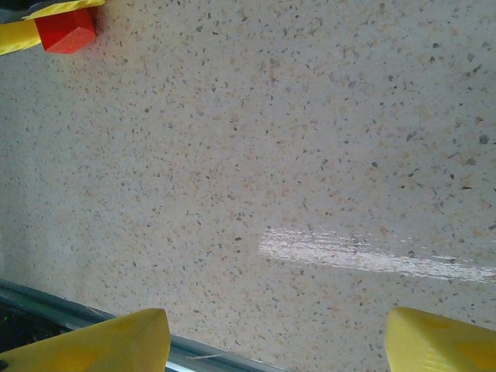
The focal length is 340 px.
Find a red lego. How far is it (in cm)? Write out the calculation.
Pixel: (66, 32)
Edges: (40, 38), (93, 28)
Span in pixels = √((93 - 40)² + (38 - 28)²) = 54 px
Physical span ≈ 3.7 cm
Depth = focal length · physical span / span in pixels = 340 · 3.7 / 54 = 23.3 cm
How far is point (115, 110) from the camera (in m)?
0.253
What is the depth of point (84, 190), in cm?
30.4
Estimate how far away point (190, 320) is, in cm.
27.6
